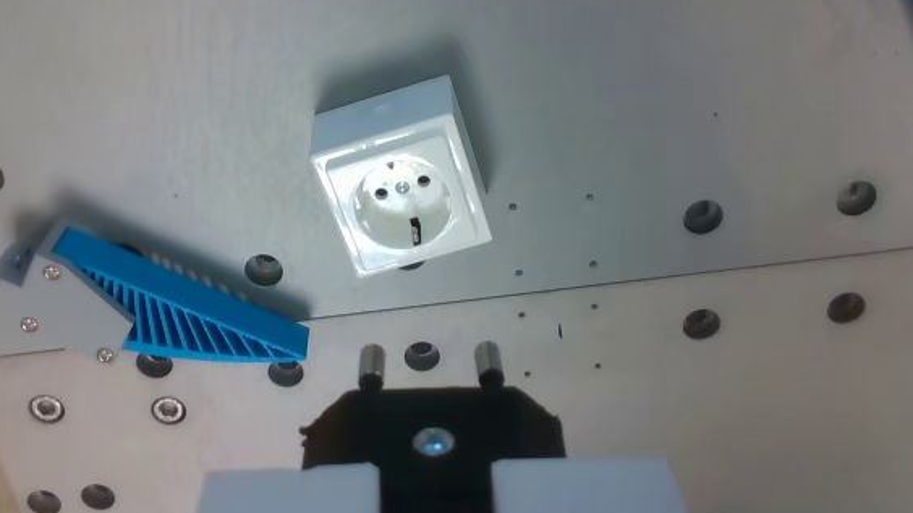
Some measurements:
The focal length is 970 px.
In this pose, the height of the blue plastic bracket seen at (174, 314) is 35 mm.
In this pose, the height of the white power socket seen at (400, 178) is 52 mm.
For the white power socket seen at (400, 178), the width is 62 mm.
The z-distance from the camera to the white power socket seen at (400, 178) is 412 mm.
